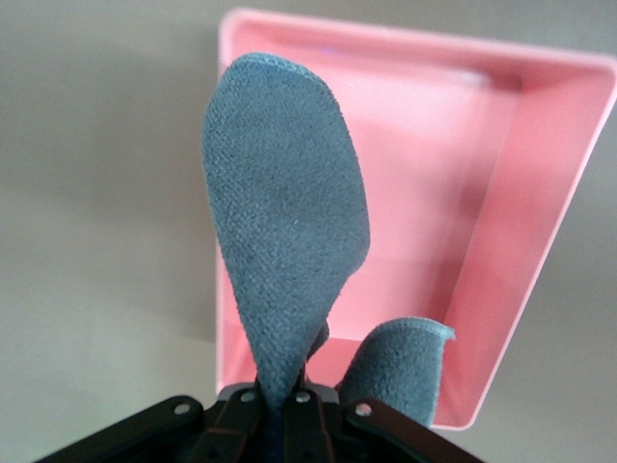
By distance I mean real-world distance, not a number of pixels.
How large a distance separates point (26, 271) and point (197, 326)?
0.200 meters

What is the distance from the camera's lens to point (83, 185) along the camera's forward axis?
0.372 metres

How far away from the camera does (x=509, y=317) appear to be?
295 mm

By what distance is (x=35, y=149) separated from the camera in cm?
35.8

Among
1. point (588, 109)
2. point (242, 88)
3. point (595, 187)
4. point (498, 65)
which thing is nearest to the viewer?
point (242, 88)

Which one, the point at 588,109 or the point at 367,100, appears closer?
the point at 588,109

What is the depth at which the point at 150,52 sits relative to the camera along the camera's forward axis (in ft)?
1.045

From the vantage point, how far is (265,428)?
0.119 m

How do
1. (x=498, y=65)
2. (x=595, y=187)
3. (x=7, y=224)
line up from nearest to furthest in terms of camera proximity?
(x=498, y=65)
(x=595, y=187)
(x=7, y=224)

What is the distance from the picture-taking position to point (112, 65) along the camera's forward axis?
32.4 centimetres

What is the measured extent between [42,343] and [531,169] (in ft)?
1.863

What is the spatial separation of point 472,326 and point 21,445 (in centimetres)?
64.9

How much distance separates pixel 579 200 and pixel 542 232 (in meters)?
0.125

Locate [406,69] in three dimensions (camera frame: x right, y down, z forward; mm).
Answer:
(80, -137, 312)

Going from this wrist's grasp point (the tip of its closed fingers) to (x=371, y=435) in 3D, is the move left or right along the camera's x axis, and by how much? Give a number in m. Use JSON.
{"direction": "right", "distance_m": 0.027}

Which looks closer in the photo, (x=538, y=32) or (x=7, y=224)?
(x=538, y=32)

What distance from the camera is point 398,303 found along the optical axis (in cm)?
40.8

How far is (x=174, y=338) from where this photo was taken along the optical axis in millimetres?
448

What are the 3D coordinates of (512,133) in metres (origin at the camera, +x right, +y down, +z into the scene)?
(0.177, -0.087, 0.324)

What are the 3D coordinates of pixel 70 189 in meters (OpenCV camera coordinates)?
(-0.243, -0.044, 0.374)

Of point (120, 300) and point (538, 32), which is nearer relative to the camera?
point (538, 32)

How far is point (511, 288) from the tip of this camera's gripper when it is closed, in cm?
21.8

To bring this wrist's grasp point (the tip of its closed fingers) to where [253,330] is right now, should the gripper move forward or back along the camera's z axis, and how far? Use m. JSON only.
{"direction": "back", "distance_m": 0.033}

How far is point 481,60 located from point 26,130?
40.2cm

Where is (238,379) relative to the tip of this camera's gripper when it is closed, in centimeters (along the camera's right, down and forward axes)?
(-6.1, 8.5, 20.5)

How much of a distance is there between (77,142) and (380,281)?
331 millimetres

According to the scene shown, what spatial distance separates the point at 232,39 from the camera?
0.225m
